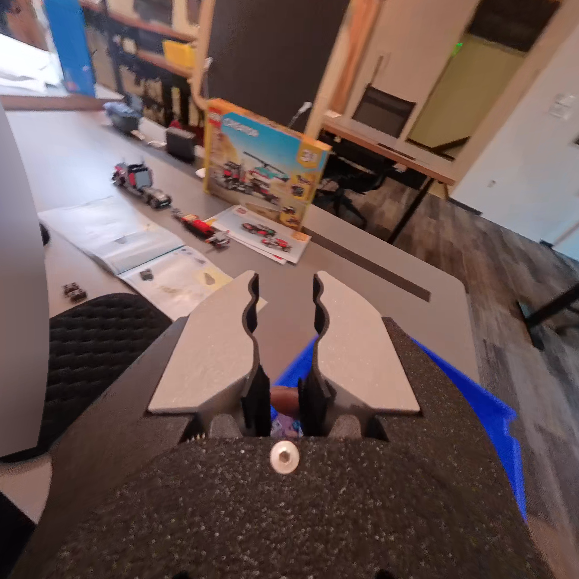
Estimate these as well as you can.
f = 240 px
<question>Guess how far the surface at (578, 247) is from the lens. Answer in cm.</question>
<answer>Approx. 358.9 cm</answer>
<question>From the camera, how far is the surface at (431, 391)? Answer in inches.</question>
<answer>Approx. 2.7 in</answer>
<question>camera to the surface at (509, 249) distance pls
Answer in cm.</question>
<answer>Approx. 319.6 cm</answer>
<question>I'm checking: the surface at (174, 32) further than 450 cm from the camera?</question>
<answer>No</answer>
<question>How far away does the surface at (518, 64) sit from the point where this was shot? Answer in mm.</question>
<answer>Approx. 3975 mm</answer>
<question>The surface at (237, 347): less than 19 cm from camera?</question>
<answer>Yes</answer>
